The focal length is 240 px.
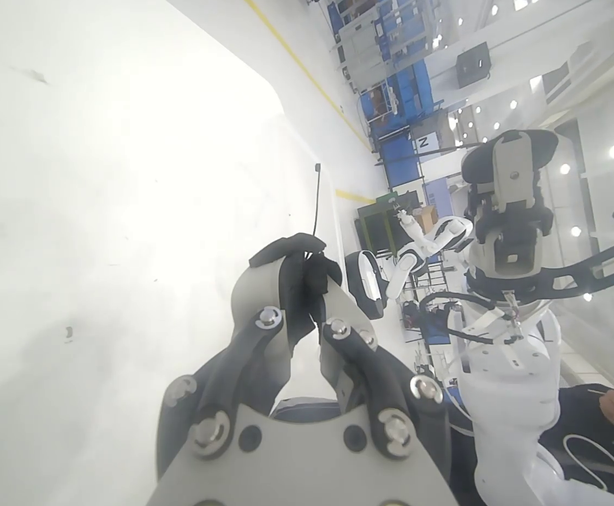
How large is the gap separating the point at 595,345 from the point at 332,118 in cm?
732.3

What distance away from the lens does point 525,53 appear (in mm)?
5416

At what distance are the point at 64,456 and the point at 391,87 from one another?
6.91 meters

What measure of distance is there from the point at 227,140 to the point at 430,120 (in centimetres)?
721.1

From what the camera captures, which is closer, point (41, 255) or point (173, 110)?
point (41, 255)

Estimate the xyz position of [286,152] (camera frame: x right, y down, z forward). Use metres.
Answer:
(-0.049, -0.236, 0.593)

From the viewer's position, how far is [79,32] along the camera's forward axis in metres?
0.25

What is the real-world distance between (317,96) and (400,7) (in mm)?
3278

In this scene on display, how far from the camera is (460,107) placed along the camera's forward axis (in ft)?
19.86

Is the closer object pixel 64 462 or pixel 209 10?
pixel 64 462

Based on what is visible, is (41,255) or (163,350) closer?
(41,255)

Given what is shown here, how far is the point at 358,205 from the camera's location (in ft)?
12.97

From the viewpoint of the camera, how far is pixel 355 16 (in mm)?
5000

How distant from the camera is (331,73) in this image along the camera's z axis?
12.986 feet

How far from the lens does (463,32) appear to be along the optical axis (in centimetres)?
562.2

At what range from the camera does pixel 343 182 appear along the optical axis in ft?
11.46

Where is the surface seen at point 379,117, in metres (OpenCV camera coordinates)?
(1.693, -3.150, 5.888)

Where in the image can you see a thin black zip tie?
(316, 209)
